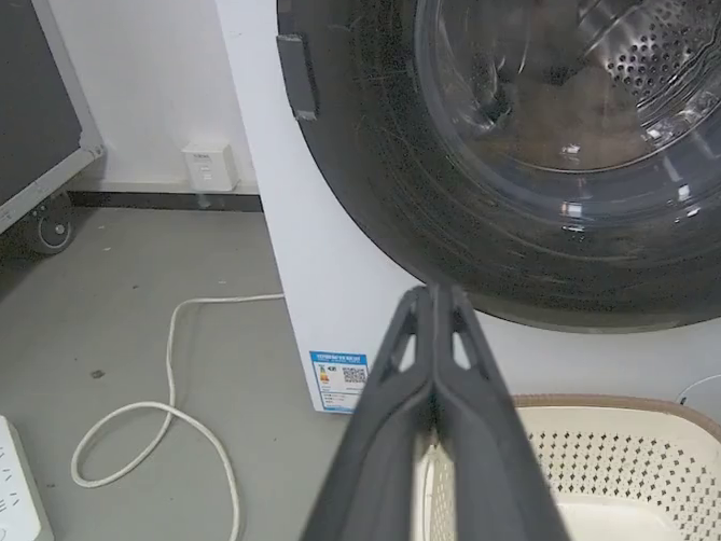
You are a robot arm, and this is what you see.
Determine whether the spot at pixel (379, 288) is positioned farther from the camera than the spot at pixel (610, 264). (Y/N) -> Y
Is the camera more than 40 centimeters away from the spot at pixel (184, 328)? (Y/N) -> Y
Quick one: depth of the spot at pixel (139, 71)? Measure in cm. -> 111.4
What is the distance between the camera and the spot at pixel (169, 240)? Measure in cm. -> 118.7
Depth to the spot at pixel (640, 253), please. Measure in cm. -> 42.0
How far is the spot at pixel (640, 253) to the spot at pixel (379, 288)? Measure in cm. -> 25.7
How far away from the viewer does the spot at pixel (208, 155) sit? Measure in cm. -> 116.3
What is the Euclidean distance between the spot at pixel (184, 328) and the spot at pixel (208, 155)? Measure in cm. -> 40.5
